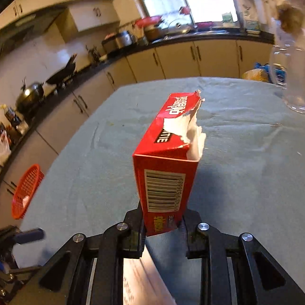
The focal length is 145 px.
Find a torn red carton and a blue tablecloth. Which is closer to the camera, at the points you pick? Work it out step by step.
Torn red carton: pixel (167, 160), depth ≈ 5.5 cm
Blue tablecloth: pixel (257, 163), depth ≈ 17.6 cm
Compare the depths: 5.5 < 17.6
Closer: torn red carton
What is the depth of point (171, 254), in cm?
14.1
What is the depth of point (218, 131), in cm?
23.4
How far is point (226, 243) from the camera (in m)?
0.063
